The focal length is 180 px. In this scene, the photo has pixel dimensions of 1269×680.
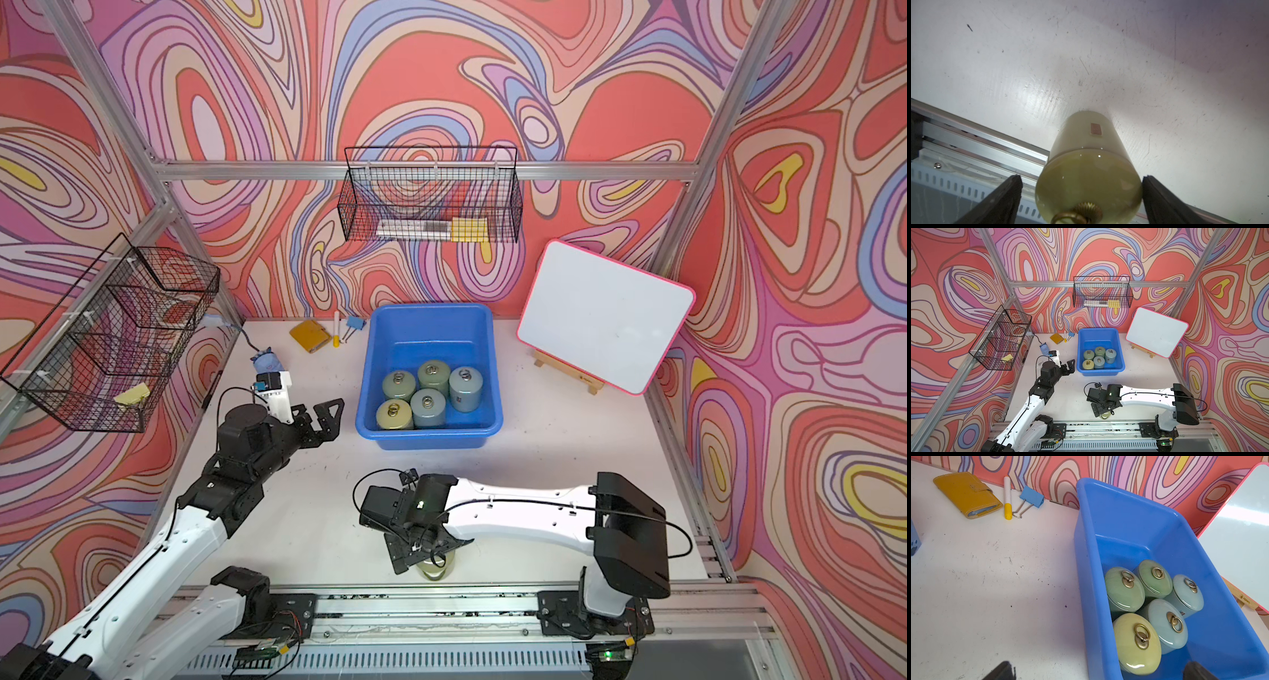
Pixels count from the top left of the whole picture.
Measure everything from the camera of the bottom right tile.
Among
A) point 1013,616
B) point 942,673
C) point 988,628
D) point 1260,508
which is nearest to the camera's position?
point 942,673

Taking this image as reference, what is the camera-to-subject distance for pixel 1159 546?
52.1cm

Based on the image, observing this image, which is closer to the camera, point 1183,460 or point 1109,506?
point 1109,506

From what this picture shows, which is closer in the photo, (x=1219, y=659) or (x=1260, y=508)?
(x=1219, y=659)

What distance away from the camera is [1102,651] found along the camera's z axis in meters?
0.19

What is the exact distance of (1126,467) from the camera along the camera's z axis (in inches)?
19.47

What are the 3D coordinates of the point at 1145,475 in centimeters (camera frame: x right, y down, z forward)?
(16.1, -25.1, 51.6)

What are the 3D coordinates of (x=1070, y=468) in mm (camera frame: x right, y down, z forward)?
(-51, -244, 477)

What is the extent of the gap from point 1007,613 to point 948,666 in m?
0.09

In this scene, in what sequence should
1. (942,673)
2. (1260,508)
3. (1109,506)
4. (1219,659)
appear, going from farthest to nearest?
(1260,508) > (1109,506) > (1219,659) > (942,673)

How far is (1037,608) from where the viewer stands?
0.31 meters

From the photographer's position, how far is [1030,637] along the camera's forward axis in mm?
283

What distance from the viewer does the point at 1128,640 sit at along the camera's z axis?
234 mm

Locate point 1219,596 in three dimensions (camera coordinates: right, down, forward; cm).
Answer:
(26.7, 5.6, 35.6)

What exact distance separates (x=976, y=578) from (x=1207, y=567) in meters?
0.46

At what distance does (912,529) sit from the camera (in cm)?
27.0

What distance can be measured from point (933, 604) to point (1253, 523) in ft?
2.37

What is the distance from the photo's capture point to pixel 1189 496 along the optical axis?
584mm

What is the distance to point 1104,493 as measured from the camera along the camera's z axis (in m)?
0.40

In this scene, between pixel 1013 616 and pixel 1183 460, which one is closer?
pixel 1013 616

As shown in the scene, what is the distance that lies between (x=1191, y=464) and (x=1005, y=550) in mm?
542

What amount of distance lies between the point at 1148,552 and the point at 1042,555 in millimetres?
321

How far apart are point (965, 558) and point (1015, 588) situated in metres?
0.10
